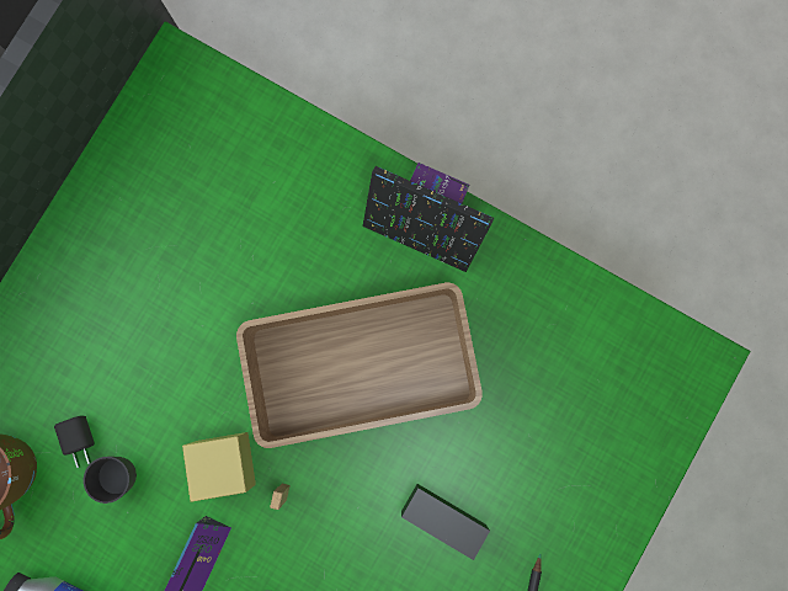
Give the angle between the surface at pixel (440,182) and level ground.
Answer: 0°
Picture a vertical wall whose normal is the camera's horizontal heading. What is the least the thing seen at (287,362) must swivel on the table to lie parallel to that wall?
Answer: 11°
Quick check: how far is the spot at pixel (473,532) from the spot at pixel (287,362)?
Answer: 27 centimetres
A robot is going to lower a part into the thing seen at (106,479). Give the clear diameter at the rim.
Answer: 5 centimetres
